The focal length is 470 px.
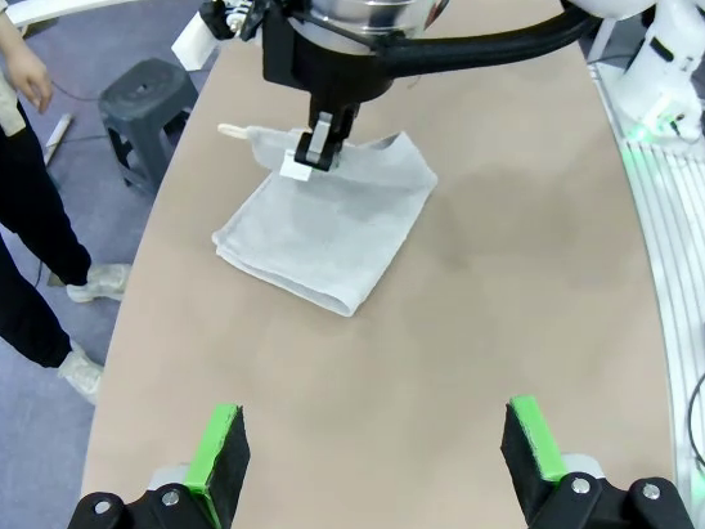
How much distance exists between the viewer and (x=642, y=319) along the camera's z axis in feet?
1.473

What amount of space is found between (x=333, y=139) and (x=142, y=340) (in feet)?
0.936

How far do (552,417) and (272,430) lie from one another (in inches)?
10.45

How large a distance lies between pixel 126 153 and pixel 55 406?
916 millimetres

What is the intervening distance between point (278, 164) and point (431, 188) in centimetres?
17.9

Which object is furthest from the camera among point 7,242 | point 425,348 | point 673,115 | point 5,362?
point 7,242

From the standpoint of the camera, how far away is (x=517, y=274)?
18.77 inches

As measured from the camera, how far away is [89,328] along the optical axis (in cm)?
138.9

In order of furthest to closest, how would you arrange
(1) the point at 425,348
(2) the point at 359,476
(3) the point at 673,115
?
(3) the point at 673,115 > (1) the point at 425,348 > (2) the point at 359,476

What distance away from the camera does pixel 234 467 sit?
0.117 m

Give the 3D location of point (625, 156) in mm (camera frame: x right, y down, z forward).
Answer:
(507, -207, 753)

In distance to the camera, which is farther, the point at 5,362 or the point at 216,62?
the point at 5,362

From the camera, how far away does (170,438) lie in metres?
0.395

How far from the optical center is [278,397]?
416 millimetres

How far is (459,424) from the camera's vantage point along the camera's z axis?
0.403m

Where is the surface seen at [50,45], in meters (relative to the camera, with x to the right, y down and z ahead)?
(-1.898, -1.383, 2.267)

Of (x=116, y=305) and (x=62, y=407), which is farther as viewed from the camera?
(x=116, y=305)

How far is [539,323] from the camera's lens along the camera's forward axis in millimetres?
450

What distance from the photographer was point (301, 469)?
0.385 meters

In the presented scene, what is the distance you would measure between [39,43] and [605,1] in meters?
3.291

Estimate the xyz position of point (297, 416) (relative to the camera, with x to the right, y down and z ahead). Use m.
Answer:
(-0.051, 0.138, 0.408)

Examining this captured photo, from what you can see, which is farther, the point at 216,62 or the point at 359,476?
the point at 216,62

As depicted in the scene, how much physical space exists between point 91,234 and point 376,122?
1.419 meters
